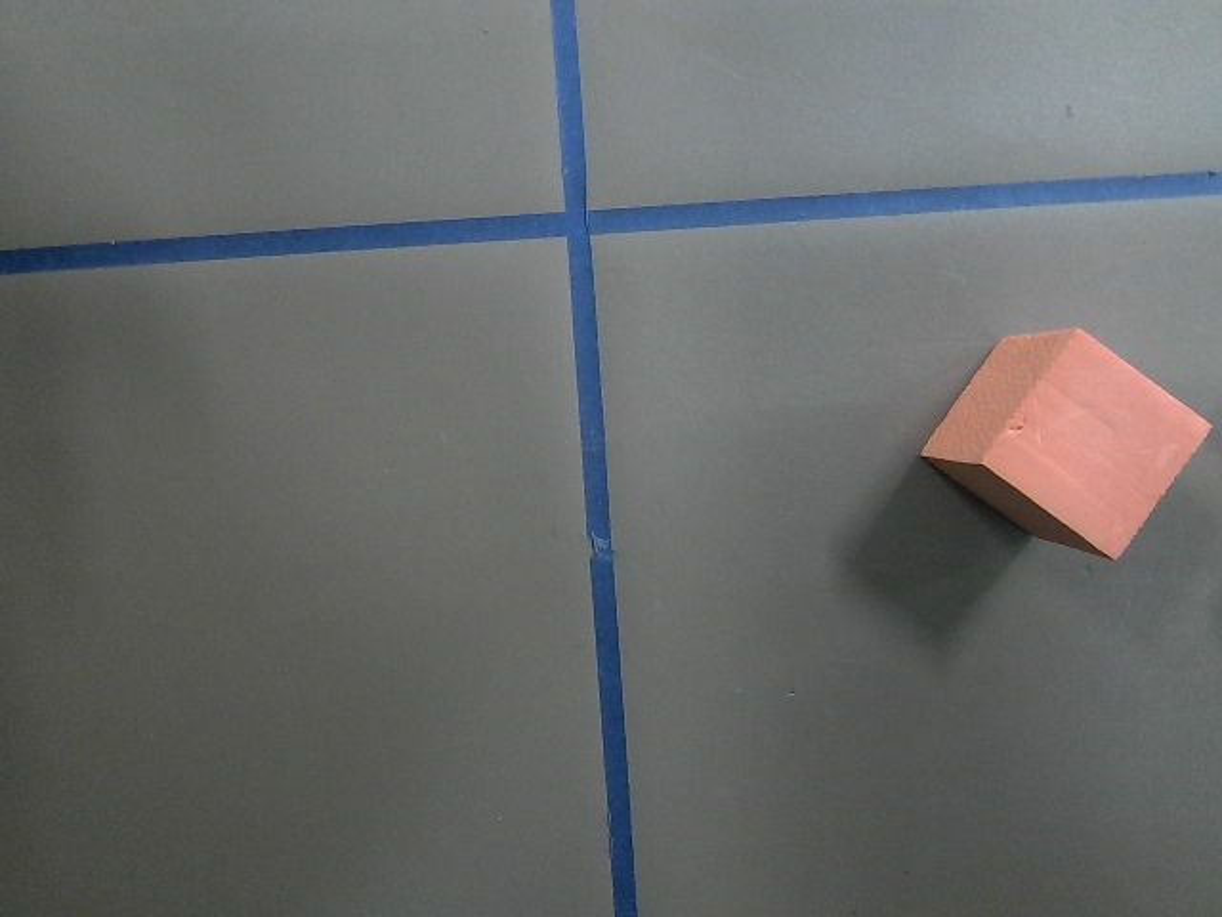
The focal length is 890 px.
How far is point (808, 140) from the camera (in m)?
0.36
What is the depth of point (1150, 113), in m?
0.36
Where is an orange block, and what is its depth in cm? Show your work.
Pixel: (1062, 438)
Endpoints: (976, 374), (1155, 503)
Apparent size = sqrt((1155 - 976)**2 + (503 - 374)**2) = 221 px
True size ~ 8.2 cm
Depth = focal length * true size / apparent size = 890 * 8.2 / 221 = 33.0 cm
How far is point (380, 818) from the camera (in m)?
0.38
